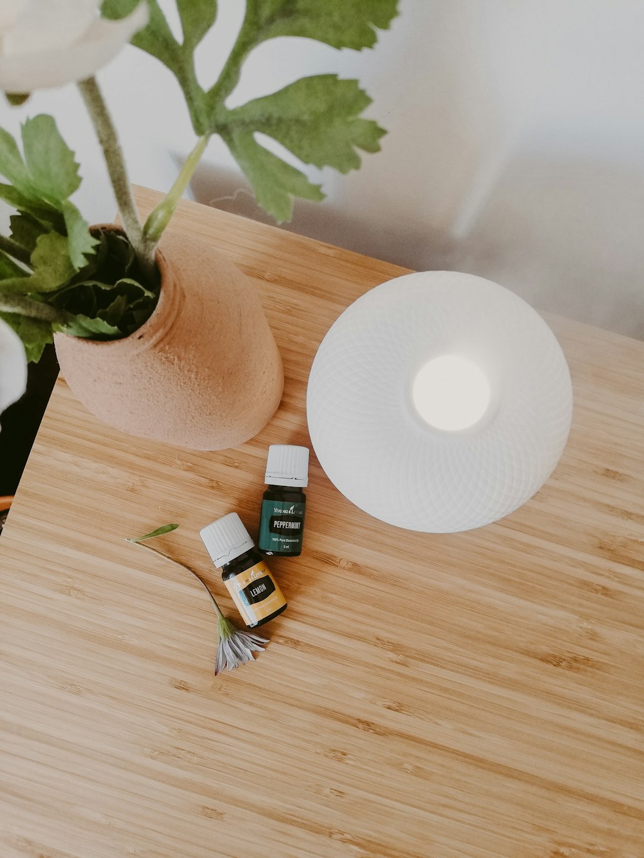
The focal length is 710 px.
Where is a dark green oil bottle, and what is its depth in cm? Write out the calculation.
Pixel: (284, 501)
Edge pixels: (279, 556), (288, 445)
Size in pixels = √((288 − 279)² + (556 − 445)²) = 111 px
True size ≈ 6.1 cm
Distance from the camera = focal length × true size / size in pixels = 710 × 6.1 / 111 = 39.0 cm
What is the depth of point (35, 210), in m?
0.25
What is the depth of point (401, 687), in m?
0.40
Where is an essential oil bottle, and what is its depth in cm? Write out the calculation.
Pixel: (243, 571)
Edge pixels: (216, 520), (269, 620)
Size in pixels = √((269 − 216)² + (620 − 520)²) = 113 px
True size ≈ 6.1 cm
Distance from the camera = focal length × true size / size in pixels = 710 × 6.1 / 113 = 38.3 cm
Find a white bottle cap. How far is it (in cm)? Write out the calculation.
Pixel: (226, 539)
Edge pixels: (211, 557), (241, 519)
Size in pixels = √((241 − 211)² + (557 − 519)²) = 48 px
True size ≈ 2.6 cm
Distance from the camera = focal length × true size / size in pixels = 710 × 2.6 / 48 = 38.5 cm
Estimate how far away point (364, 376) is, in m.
0.29
